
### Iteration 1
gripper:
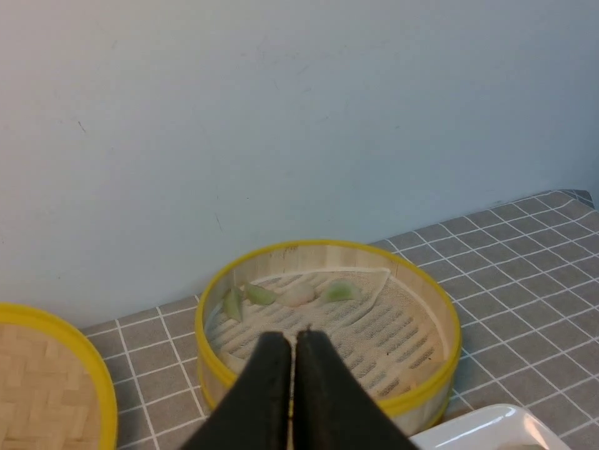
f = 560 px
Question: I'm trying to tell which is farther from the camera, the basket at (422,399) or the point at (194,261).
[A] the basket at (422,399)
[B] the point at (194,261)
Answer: [B] the point at (194,261)


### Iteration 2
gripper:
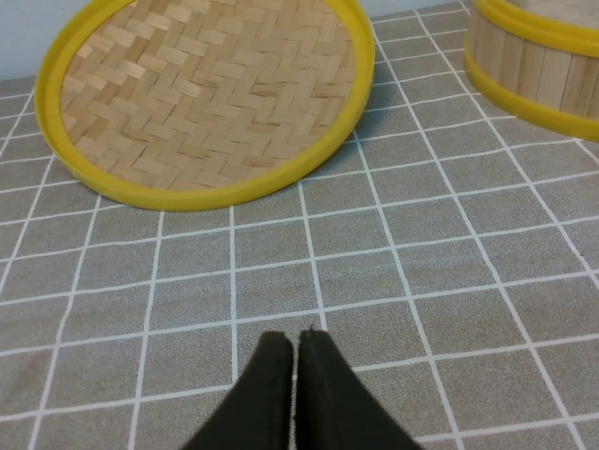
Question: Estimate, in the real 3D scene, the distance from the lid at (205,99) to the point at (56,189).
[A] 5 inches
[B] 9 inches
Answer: [A] 5 inches

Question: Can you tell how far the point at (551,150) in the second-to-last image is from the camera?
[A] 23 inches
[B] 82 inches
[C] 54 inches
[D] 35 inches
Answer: [D] 35 inches

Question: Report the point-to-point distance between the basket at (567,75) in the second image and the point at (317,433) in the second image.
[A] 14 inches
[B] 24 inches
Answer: [A] 14 inches

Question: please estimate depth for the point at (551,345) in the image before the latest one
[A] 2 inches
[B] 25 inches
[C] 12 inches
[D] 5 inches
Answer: [B] 25 inches

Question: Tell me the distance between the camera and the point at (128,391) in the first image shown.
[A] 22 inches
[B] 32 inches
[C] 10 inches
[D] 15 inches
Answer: [A] 22 inches

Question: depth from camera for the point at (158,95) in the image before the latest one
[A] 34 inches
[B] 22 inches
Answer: [B] 22 inches

